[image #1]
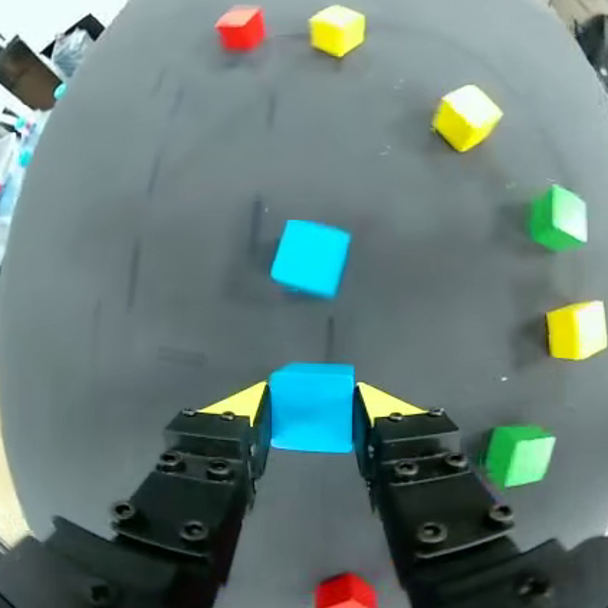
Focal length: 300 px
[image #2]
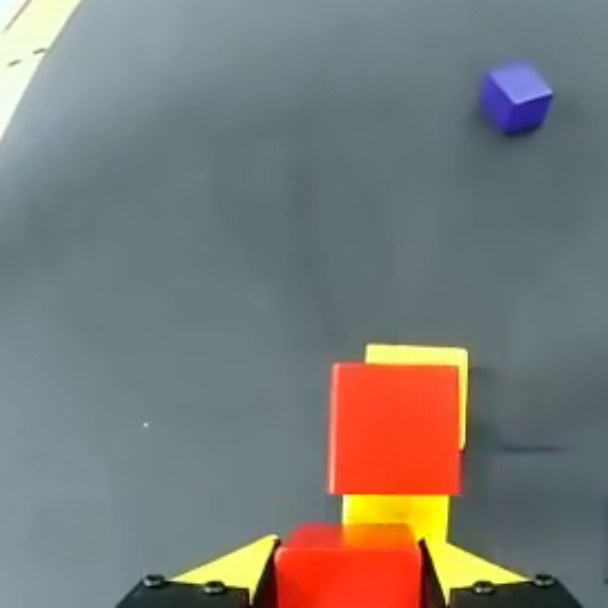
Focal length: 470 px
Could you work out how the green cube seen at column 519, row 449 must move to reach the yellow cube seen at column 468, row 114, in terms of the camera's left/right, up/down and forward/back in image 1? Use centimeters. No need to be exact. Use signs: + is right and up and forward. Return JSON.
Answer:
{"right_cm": -2, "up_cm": 19, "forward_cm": 4}
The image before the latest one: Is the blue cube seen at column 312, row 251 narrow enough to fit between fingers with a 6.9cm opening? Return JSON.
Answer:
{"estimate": true}
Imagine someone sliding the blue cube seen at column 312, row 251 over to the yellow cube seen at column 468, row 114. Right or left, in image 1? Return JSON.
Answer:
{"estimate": "right"}
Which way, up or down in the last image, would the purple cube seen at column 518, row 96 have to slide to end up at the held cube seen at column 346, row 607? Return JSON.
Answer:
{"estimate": "down"}
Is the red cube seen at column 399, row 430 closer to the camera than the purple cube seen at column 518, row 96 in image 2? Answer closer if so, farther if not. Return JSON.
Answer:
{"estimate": "closer"}
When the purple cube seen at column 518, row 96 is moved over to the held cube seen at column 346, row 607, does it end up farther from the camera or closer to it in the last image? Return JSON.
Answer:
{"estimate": "closer"}
